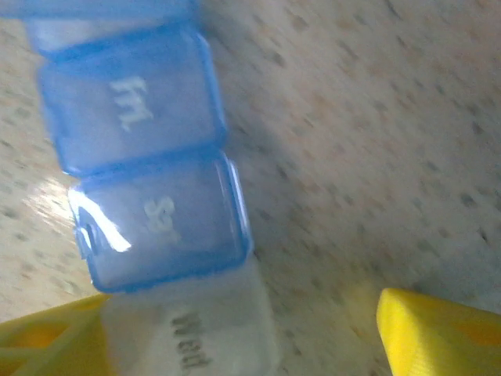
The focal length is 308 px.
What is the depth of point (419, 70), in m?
0.088
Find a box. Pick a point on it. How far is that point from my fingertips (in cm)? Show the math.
Where the fingertips would meet: at (256, 304), depth ≈ 9.3 cm
Box: at (145, 196), depth ≈ 7.6 cm
Ahead = object depth - fingertip depth = 7.6 - 9.3 = -1.7 cm
Right of the fingertips ≈ -2.8 cm
Down from the fingertips ≈ -3.3 cm
Straight-line distance = √(ahead² + right² + down²) = √((-1.7)² + (-2.8)² + (-3.3)²) = 4.6 cm
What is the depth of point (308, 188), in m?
0.092
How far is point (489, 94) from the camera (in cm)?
8.8
